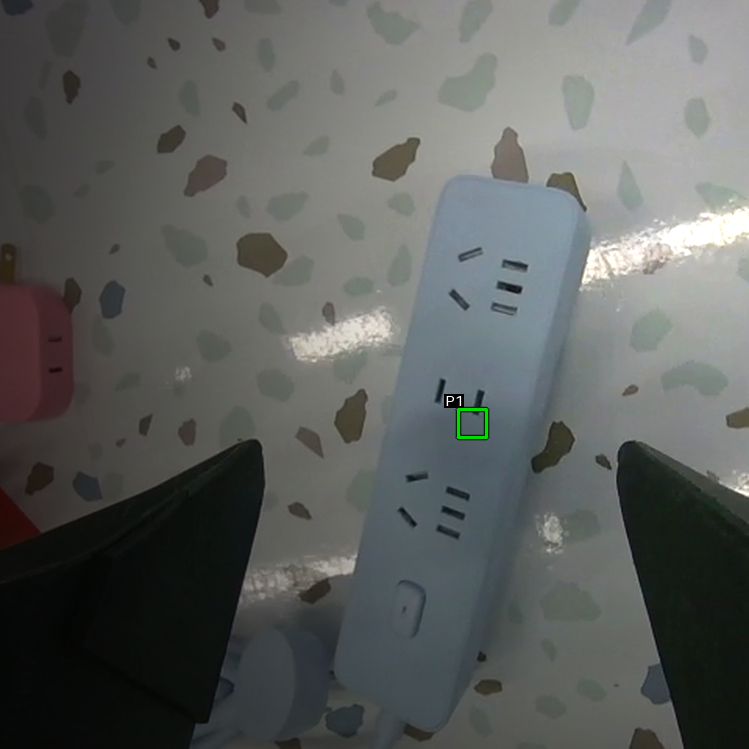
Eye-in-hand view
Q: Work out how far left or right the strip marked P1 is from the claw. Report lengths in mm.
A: Right 10 mm.
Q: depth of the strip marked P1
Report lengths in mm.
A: 184 mm.
